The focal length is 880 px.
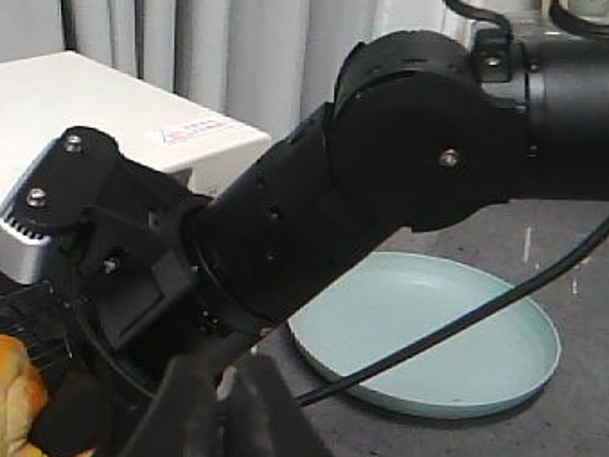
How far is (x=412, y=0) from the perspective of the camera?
3.377ft

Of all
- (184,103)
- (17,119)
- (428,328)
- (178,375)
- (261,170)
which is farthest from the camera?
(428,328)

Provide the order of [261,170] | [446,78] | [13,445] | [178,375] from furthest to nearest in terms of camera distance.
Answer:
[13,445], [261,170], [446,78], [178,375]

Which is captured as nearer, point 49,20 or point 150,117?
point 150,117

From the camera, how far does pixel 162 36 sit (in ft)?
2.58

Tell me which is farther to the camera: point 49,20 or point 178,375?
point 49,20

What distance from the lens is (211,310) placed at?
0.34m

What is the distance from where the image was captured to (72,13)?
28.54 inches

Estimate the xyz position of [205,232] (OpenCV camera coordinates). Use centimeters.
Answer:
(-3.8, 0.2, 33.7)

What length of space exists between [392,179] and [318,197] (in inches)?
1.09

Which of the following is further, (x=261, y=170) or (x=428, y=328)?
(x=428, y=328)

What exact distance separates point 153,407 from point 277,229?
0.22m

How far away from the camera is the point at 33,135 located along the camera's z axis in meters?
0.46

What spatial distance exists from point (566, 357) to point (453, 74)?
0.45 metres

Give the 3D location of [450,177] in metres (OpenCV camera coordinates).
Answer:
(0.047, -0.017, 0.293)

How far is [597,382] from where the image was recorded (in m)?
0.65

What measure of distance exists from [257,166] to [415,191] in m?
0.07

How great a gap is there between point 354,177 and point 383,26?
2.445 feet

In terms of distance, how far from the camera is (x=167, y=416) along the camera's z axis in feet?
0.31

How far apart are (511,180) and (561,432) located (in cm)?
35.6

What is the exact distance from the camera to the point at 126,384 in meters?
0.36

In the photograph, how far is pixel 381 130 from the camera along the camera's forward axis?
289 mm

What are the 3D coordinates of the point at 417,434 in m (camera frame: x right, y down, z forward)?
(0.071, 0.130, 0.587)
